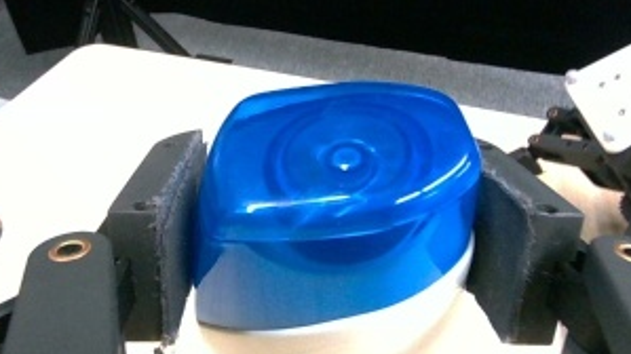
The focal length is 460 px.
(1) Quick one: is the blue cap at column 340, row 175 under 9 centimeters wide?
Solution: yes
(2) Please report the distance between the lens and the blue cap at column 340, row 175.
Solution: 7.5 centimeters
